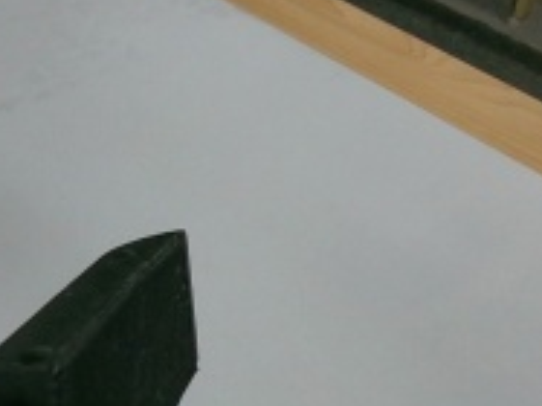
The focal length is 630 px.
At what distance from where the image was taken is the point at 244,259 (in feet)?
1.212

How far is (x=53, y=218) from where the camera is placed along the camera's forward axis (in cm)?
39.6

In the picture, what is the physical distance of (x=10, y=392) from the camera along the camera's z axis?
68 mm

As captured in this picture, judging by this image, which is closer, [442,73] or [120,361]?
[120,361]

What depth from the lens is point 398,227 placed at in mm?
376

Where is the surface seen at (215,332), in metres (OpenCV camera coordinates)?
(-0.028, 0.068, 0.342)

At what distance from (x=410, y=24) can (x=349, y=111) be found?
1.150 m

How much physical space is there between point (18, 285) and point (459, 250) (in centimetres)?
24.6

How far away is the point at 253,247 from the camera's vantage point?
0.374m

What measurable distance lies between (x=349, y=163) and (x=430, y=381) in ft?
0.508

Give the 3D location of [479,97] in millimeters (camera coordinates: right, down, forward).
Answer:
(161, -82, 470)

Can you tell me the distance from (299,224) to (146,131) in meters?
0.127

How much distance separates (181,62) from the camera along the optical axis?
1.572ft

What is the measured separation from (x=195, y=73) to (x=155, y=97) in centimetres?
3.5

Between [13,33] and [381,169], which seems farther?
[13,33]

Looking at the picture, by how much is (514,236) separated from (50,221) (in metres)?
0.275

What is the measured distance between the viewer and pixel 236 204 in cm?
39.5

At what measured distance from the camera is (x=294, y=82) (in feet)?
1.512

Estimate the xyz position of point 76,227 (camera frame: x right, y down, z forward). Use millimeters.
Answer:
(-110, 15, 391)

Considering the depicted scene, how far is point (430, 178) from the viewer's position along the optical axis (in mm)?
398

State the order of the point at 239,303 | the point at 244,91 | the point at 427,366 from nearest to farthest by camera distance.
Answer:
the point at 427,366
the point at 239,303
the point at 244,91

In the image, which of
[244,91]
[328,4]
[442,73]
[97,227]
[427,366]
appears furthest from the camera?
[328,4]

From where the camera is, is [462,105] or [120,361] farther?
[462,105]
